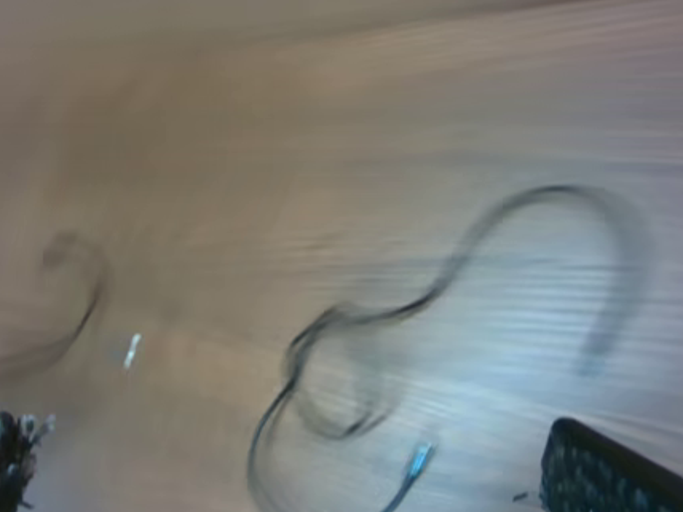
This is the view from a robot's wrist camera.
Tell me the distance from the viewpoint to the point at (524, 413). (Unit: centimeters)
44.0 cm
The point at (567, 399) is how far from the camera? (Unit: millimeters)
432 mm
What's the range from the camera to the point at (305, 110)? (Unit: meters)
0.585 m
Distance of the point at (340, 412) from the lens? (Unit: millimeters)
489 mm
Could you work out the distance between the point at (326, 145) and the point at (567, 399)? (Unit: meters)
0.334 m
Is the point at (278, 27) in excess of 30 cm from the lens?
yep
